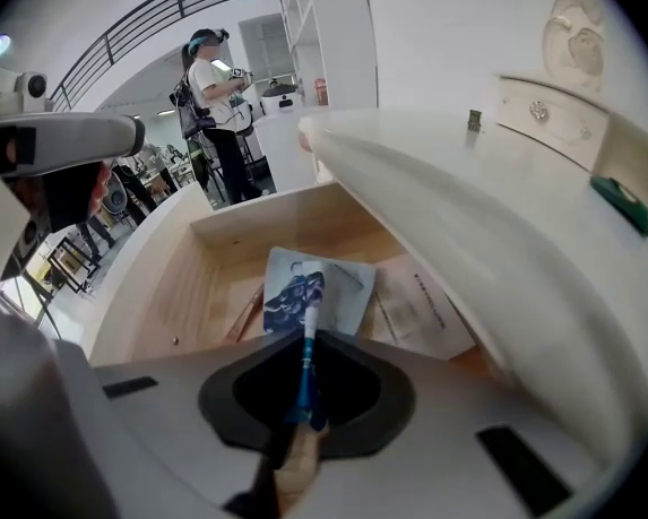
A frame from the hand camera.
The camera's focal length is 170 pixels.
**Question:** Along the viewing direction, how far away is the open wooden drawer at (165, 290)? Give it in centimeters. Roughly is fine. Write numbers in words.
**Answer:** eleven centimetres

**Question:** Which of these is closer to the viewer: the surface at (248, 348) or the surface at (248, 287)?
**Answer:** the surface at (248, 348)

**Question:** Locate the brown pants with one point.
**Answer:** no brown pants visible

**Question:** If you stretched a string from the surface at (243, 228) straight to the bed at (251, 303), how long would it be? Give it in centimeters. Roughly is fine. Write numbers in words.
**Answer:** bed not visible

